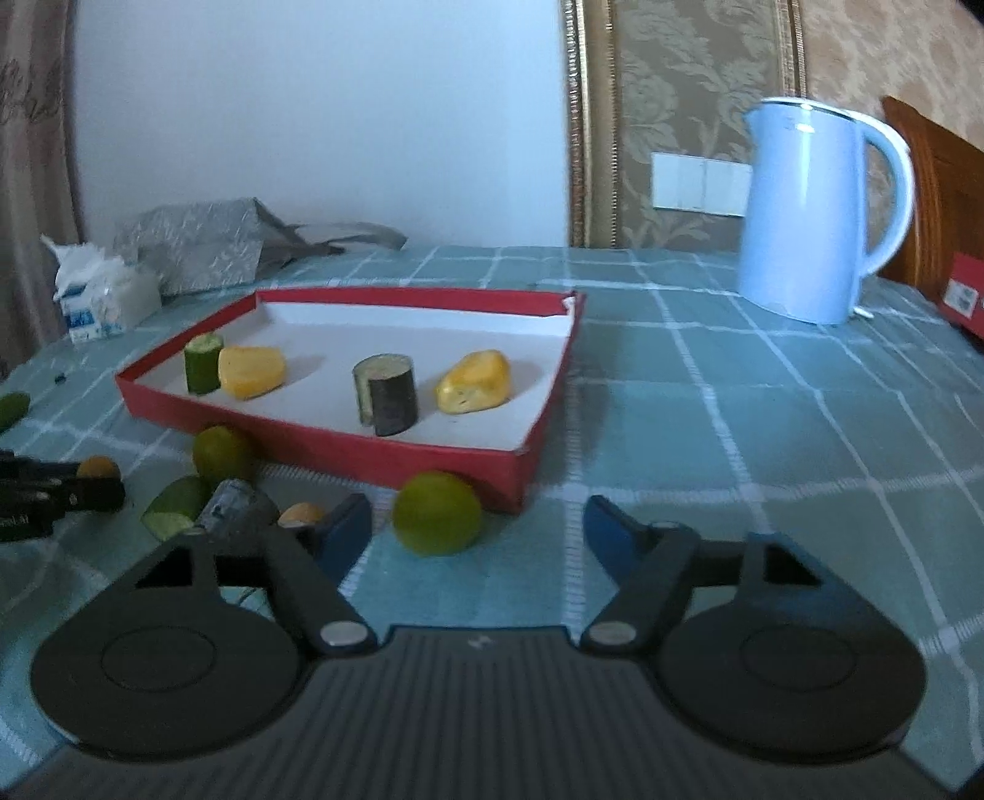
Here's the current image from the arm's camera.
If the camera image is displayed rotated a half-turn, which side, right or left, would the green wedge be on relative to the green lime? right
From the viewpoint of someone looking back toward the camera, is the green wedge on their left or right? right
